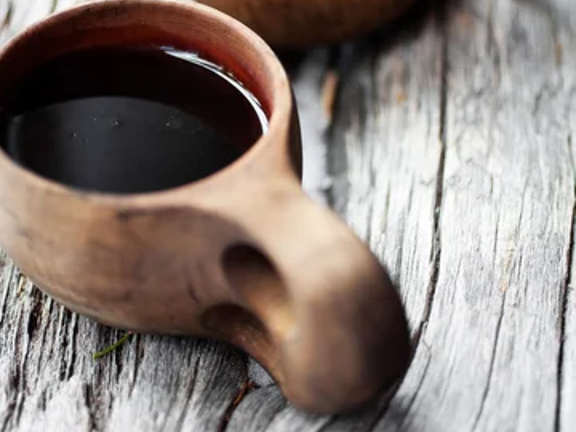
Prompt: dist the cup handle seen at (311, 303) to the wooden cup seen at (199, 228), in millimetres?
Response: ~30 mm

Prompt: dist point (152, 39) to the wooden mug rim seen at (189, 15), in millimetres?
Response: ~14 mm

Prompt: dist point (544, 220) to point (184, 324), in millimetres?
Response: ~110 mm

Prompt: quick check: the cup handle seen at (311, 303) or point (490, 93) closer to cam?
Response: The cup handle seen at (311, 303) sits closer.

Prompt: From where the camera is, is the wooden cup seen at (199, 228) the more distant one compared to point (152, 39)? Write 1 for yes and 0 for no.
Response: 0

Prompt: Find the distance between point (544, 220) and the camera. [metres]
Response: Estimated at 0.429 m.

